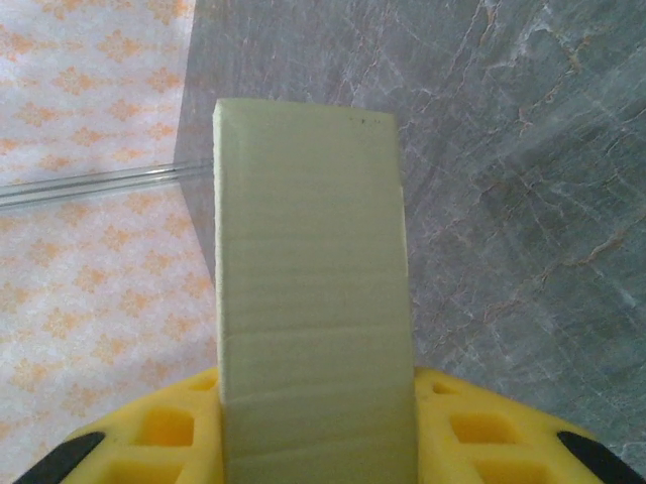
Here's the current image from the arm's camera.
depth of the point at (36, 111)
Report lengths in centimeters.
Answer: Its depth is about 59.9 cm.
Which lies at a shorter distance from the camera: the point at (138, 101) or the point at (508, 413)?
Answer: The point at (508, 413), it seems.
For this image, determine the depth of the point at (507, 229). Report lengths in centimeters.
Answer: Depth: 20.8 cm.
camera to the point at (597, 355) distance pls
Report lengths in centimeters.
Answer: Estimated at 18.3 cm.
Find the distance between the point at (335, 268) and the camera. Report lengths in centimeters.
Answer: Its depth is about 8.3 cm.
Does the point at (34, 425) sit beyond the 100 cm mark from the camera?
Answer: Nope
